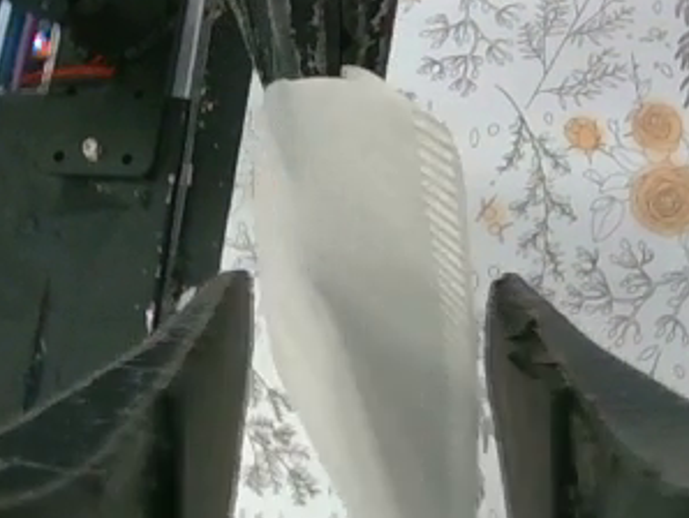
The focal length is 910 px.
> At what distance from the camera does the filter @ 359,257 appear?
1. 5.1 cm 2. 13.5 cm 3. 8.3 cm
2.
> How distant is the filter @ 359,257 from the surface at 556,243?
1. 34.9 cm 2. 18.2 cm
1.
> Depth of the surface at 345,174 from the viewer?
1. 5.4 cm 2. 8.4 cm 3. 13.2 cm 4. 20.8 cm
3.
> Tell me how far into the scene the surface at 181,283 sits, measured from the camera.
1. 49.4 cm 2. 23.8 cm
1.
> At what distance from the camera does the surface at 551,84 appear?
1. 28.6 cm 2. 49.0 cm 3. 16.7 cm
2.
> Please compute the straight-line distance between the surface at 562,241 and the surface at 181,283.
1. 36.3 cm 2. 20.4 cm
2.
> Report the point-to-point distance between the surface at 576,486 and the surface at 551,84.
1. 76.9 cm 2. 42.7 cm
2.
